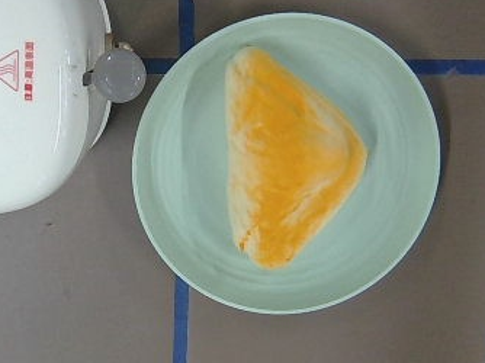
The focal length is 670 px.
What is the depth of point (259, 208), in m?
0.422
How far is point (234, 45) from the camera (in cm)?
42.8
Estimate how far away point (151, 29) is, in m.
0.440
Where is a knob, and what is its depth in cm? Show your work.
Pixel: (121, 73)
Edge pixels: (100, 55), (138, 93)
Apparent span = √((138 - 100)² + (93 - 55)²) = 54 px
Physical span ≈ 2.4 cm
Depth = focal length × physical span / apparent span = 670 × 2.4 / 54 = 29.8 cm
